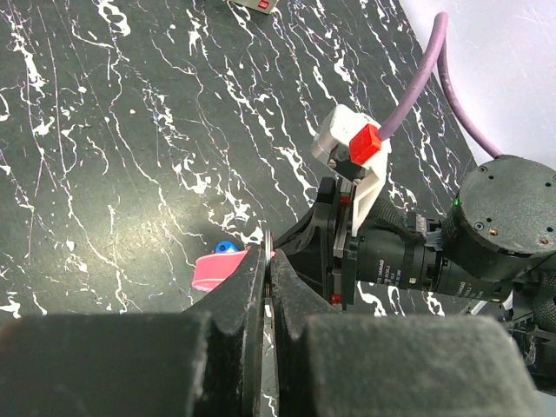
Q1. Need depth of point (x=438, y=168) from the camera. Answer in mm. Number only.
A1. 578

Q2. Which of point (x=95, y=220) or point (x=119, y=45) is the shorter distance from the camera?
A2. point (x=95, y=220)

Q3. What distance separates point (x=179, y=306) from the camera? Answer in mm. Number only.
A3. 327

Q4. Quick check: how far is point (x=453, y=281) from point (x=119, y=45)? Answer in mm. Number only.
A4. 388

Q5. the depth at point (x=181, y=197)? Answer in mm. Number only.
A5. 353

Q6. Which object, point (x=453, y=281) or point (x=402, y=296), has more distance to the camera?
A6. point (x=402, y=296)

